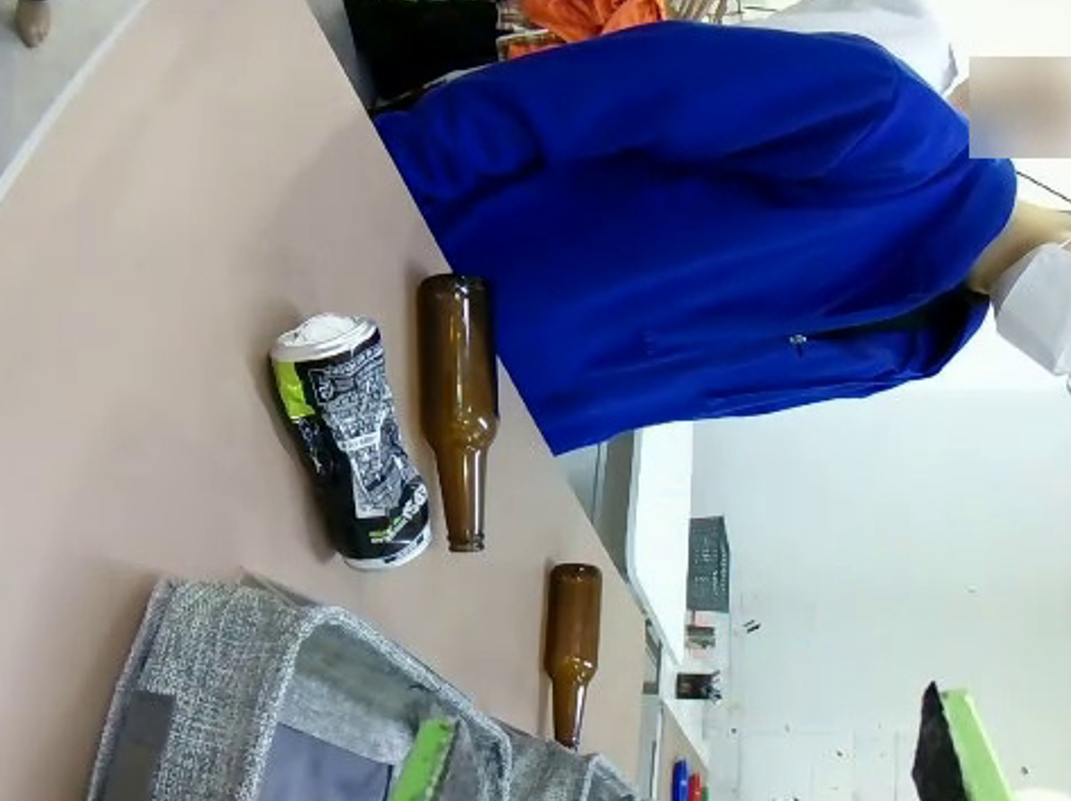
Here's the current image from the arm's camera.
longest extent of the dark can at column 329, row 363 ... 13.8 cm
the brown bottle at column 453, row 347 length estimate ... 18.9 cm
width of the dark can at column 329, row 363 in scene ... 5.3 cm
the brown bottle at column 453, row 347 width estimate ... 5.2 cm
camera proximity the brown bottle at column 453, row 347 vs the dark can at column 329, row 363 ... The dark can
